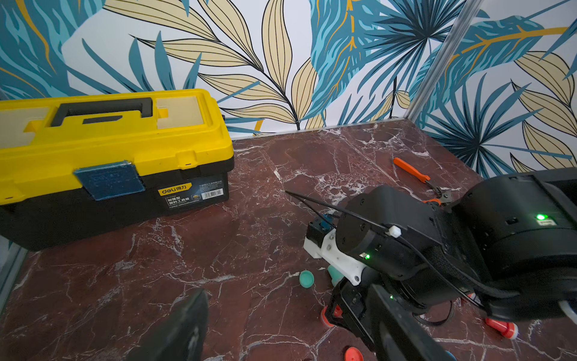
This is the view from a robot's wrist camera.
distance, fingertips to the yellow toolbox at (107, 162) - 326 mm.
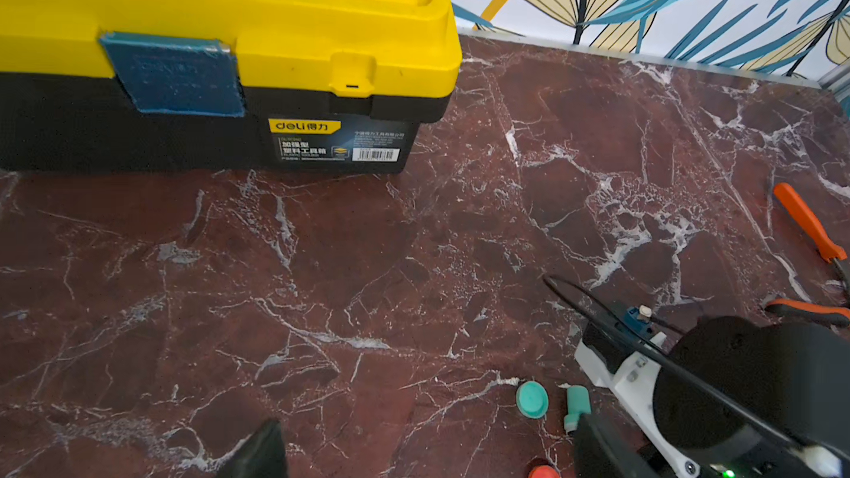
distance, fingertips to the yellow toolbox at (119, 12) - 254 mm.
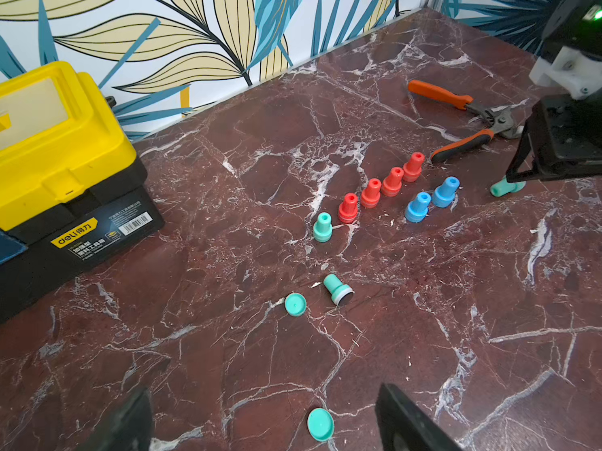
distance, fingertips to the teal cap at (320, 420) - 232 mm.
